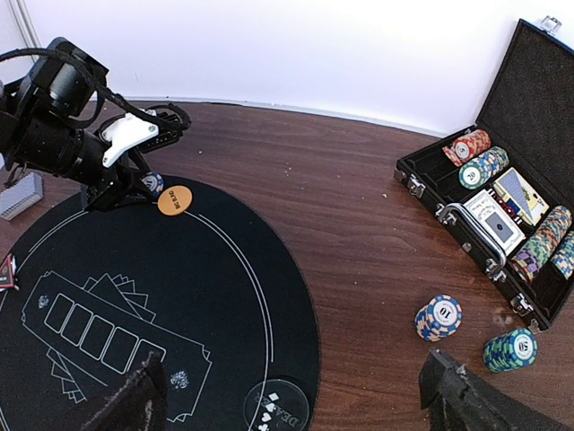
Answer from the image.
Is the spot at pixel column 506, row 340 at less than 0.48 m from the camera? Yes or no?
Yes

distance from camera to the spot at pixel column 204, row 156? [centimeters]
Depth: 44.4 cm.

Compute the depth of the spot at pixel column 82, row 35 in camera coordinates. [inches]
18.7 in, roughly.

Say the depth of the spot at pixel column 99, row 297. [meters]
It's about 0.302 m away.

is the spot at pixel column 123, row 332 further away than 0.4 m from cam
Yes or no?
No

